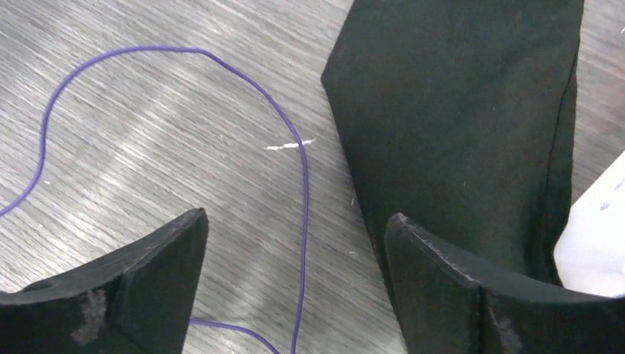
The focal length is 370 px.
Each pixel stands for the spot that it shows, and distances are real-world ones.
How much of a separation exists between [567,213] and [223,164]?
0.165 metres

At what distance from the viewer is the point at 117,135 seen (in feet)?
0.624

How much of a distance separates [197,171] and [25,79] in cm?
11.1

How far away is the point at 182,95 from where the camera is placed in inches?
7.60

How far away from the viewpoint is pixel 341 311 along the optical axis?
0.575ft

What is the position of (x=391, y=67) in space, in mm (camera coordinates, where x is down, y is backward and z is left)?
(-54, -182, -39)

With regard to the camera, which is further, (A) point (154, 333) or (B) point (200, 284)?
(B) point (200, 284)

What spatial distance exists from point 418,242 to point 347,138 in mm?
79

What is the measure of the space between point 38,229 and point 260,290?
0.389ft

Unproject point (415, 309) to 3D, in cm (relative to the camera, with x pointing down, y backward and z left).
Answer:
(4.0, -11.2, -3.1)

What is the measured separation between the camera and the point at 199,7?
201mm

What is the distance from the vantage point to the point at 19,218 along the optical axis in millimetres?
184

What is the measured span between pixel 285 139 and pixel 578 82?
152 mm

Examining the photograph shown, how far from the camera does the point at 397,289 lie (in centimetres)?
13.2

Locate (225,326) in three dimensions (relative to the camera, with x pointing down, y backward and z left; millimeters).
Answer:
(71, -175, 41)

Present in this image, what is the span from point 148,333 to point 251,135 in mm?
114

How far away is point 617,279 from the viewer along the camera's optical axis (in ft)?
0.396

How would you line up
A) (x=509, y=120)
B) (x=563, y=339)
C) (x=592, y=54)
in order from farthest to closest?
1. (x=592, y=54)
2. (x=509, y=120)
3. (x=563, y=339)

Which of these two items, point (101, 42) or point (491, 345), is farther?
point (101, 42)

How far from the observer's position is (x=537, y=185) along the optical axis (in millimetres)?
173

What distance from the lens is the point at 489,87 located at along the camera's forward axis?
0.575ft

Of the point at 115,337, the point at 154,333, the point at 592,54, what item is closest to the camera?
the point at 115,337
